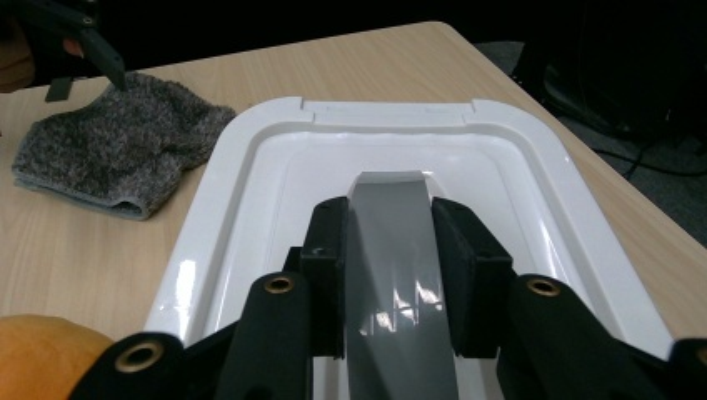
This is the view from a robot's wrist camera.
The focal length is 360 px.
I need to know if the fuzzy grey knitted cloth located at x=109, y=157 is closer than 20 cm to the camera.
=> no
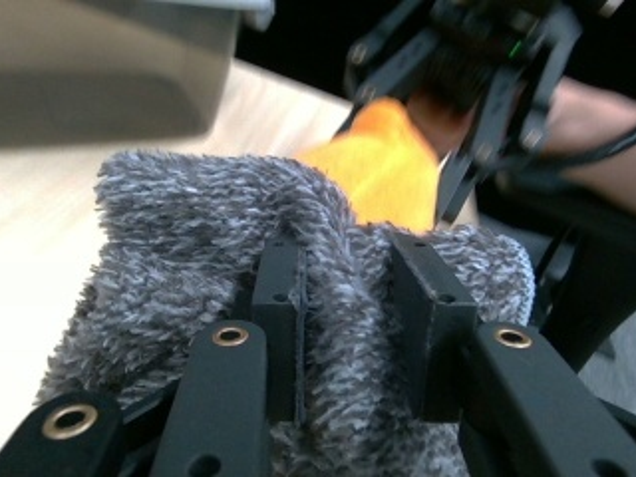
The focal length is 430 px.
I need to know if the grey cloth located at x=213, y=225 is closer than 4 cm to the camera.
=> no
